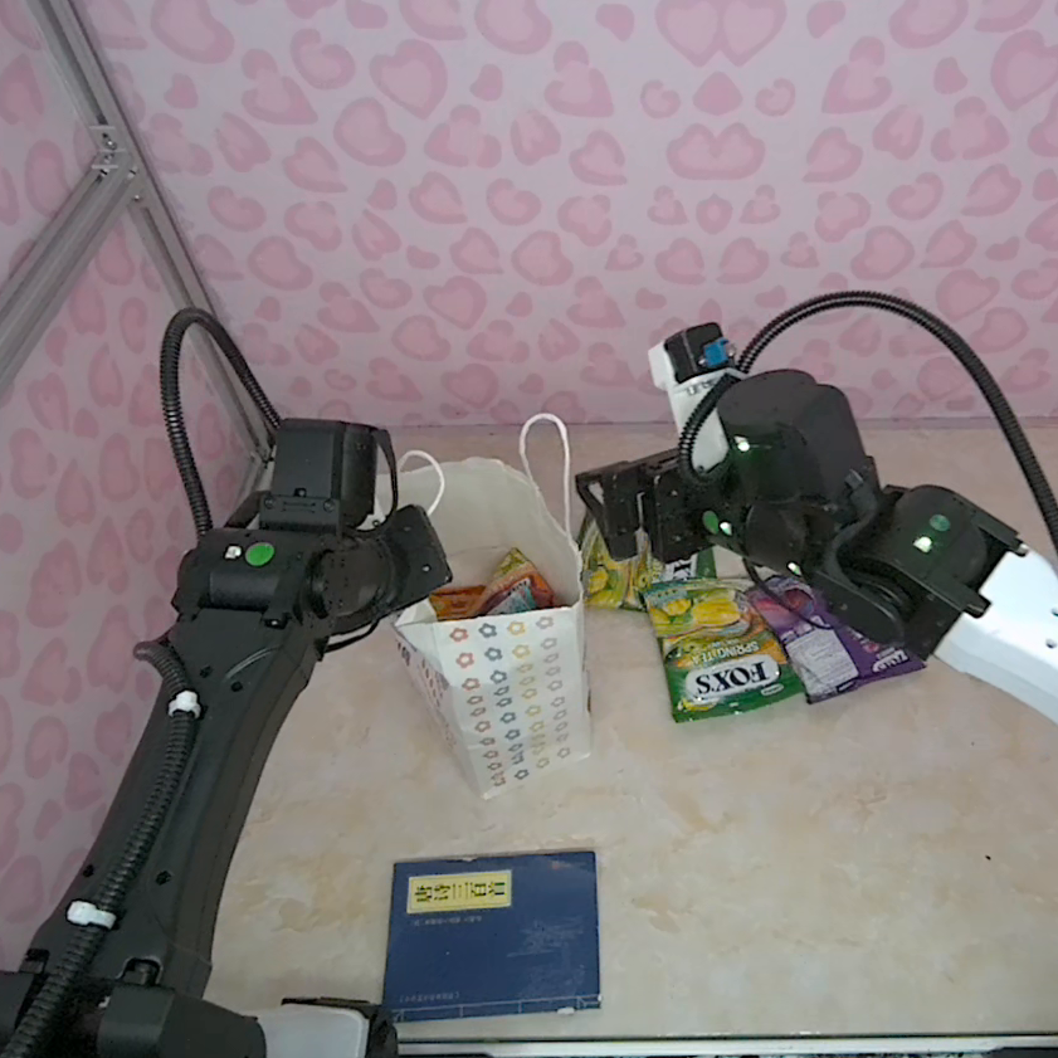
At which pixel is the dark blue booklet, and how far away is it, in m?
(513, 916), 0.841 m
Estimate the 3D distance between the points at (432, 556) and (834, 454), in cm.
32.8
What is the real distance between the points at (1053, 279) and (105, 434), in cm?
105.1
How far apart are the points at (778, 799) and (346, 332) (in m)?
0.736
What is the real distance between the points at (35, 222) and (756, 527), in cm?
73.0
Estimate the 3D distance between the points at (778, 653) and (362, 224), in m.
0.649
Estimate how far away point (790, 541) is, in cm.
53.9
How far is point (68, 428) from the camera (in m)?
0.893
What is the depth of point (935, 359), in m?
1.196
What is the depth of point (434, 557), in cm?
69.2
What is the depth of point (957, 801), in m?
0.915
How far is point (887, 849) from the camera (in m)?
0.880
